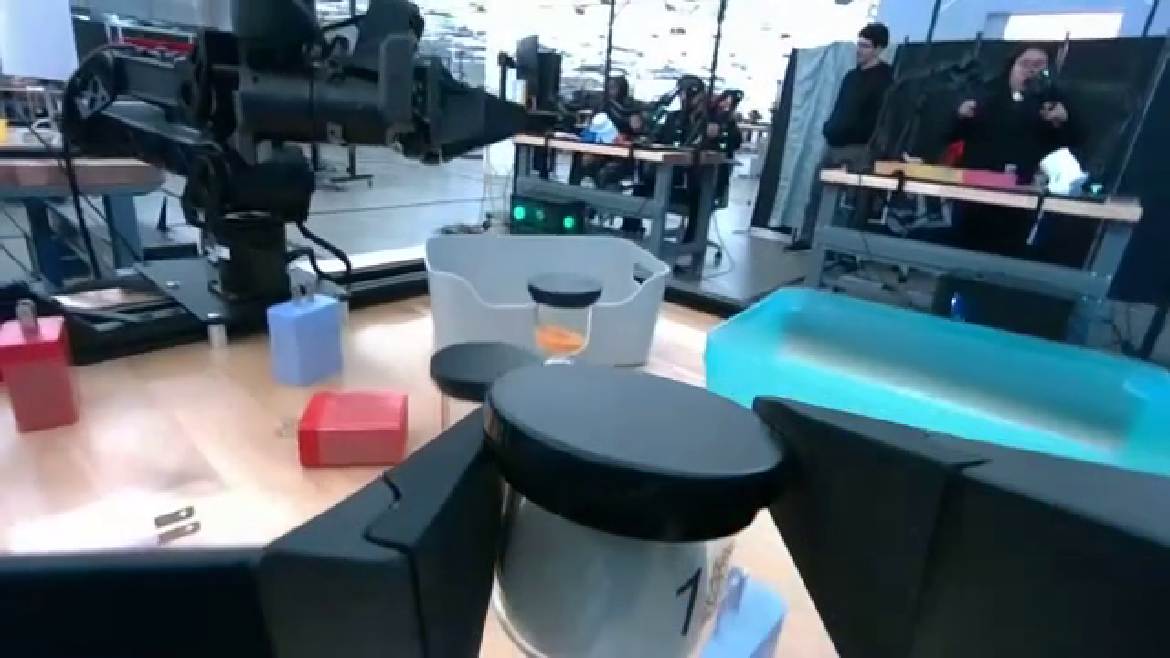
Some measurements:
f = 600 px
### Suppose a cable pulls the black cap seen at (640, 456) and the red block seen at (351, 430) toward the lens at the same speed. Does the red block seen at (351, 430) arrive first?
no

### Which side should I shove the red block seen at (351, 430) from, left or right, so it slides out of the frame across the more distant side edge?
left

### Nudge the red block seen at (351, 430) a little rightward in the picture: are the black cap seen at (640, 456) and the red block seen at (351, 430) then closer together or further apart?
closer together

